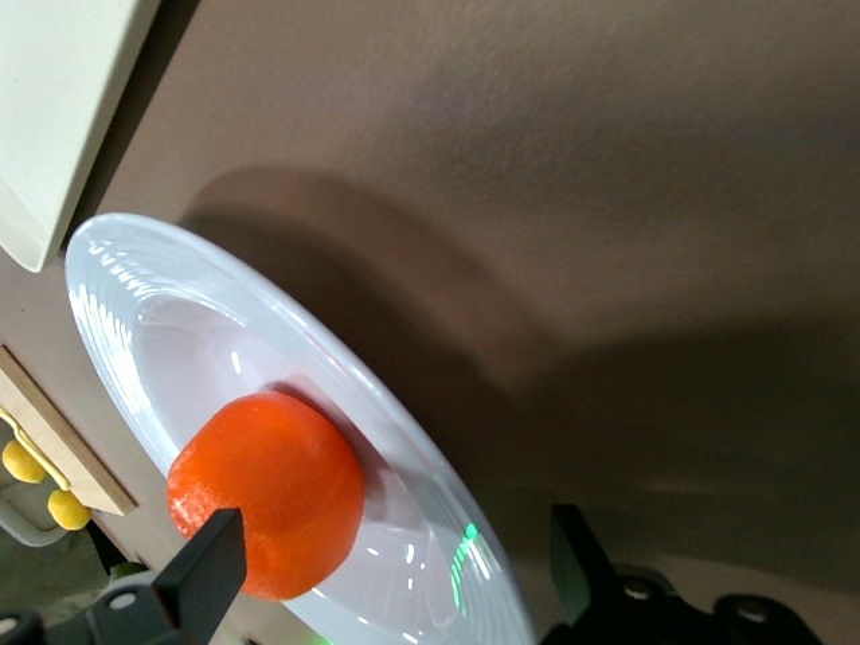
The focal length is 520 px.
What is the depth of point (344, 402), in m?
0.132
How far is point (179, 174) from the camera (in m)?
0.179
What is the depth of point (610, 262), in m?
0.104
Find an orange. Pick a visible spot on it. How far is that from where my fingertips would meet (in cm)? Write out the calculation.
Where the fingertips would meet: at (399, 513), depth ≈ 16.4 cm
Orange: at (266, 457), depth ≈ 17.7 cm
Forward = object depth - fingertip depth = 17.7 - 16.4 = 1.3 cm
Right of the fingertips ≈ -4.6 cm
Down from the fingertips ≈ -1.4 cm
Total distance = √(forward² + right² + down²) = √(1.3² + (-4.6)² + (-1.4)²) = 5.0 cm
